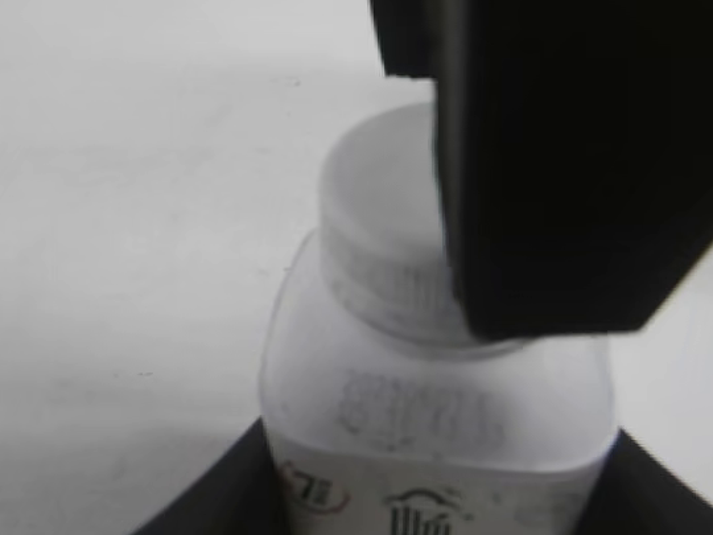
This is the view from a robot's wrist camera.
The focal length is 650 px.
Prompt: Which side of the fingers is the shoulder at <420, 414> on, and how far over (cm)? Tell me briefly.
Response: Should be 0.2 cm left.

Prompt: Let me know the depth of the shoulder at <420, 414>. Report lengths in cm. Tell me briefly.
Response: 8.7 cm, roughly.

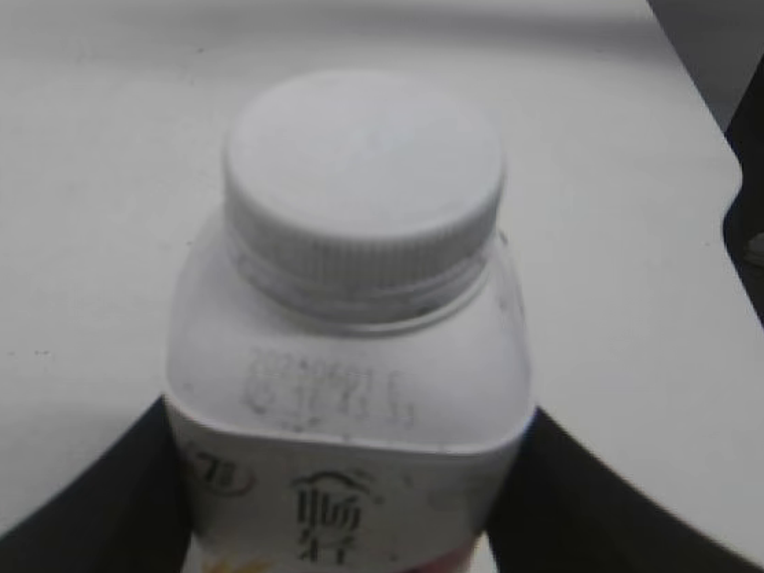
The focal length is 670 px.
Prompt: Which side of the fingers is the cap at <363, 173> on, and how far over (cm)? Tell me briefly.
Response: Should be 0.2 cm right.

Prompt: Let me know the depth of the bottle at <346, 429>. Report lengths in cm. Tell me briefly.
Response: 8.6 cm, roughly.

